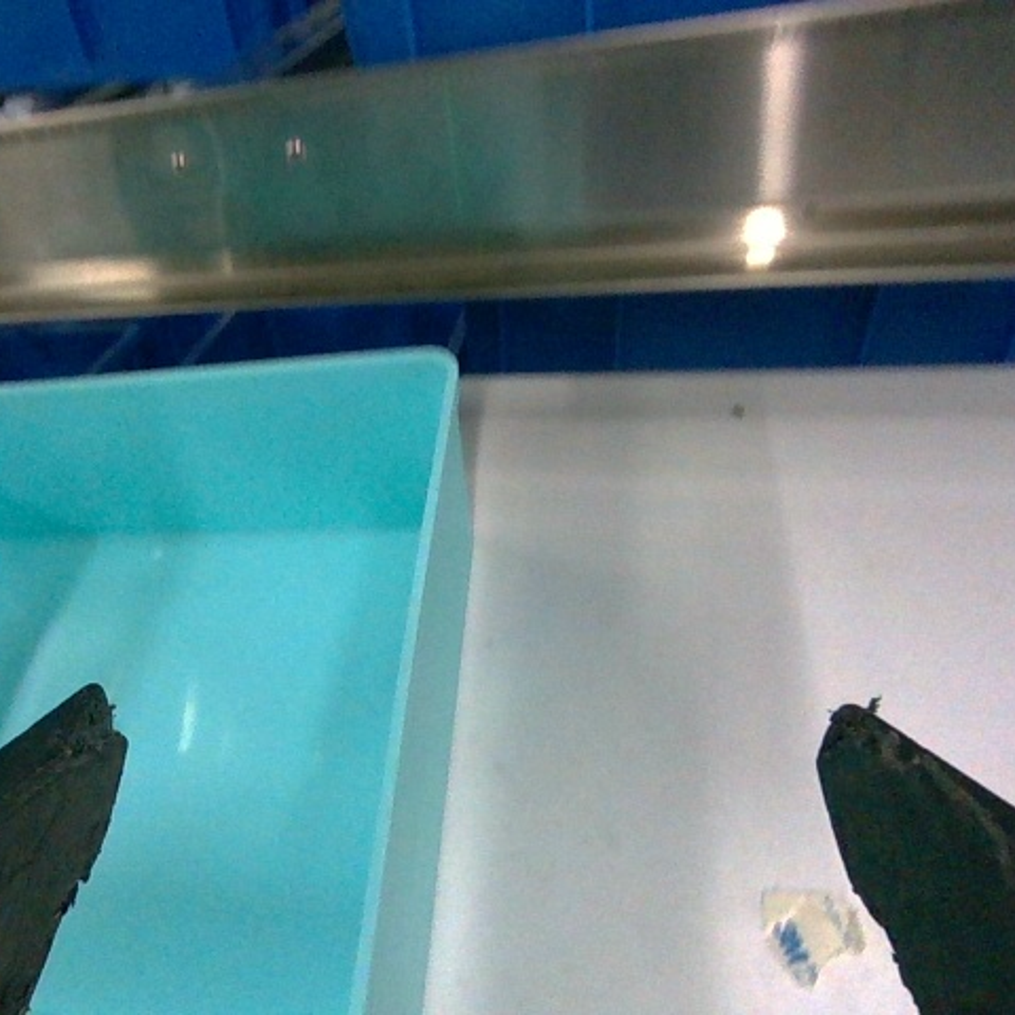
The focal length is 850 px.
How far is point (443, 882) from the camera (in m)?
0.297
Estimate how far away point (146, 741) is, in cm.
36.3
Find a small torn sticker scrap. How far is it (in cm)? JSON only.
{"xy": [808, 931], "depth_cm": 26.9}
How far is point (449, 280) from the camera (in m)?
0.384
